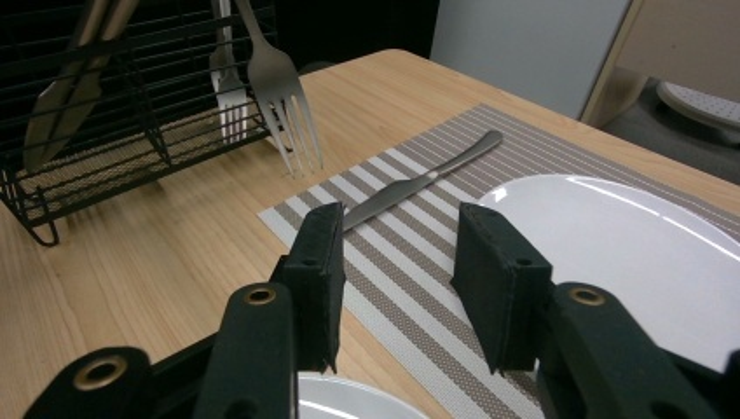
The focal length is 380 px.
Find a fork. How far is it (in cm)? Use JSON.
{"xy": [271, 68], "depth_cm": 17.9}
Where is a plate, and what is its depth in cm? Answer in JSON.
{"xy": [623, 241], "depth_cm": 28.0}
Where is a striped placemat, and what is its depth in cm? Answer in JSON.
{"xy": [402, 301], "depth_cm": 24.4}
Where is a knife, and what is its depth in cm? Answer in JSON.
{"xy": [402, 187], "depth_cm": 32.1}
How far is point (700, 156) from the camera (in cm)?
141.4
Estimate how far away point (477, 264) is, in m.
0.085
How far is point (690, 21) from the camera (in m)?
1.071
